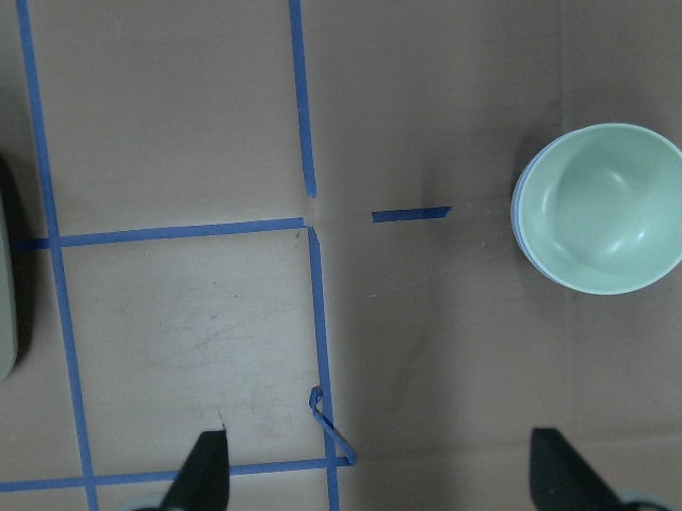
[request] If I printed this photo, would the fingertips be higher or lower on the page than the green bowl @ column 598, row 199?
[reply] lower
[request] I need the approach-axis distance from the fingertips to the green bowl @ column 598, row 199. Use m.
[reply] 0.297
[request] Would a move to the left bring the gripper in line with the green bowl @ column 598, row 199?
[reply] no
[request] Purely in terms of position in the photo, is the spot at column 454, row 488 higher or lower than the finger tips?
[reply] lower
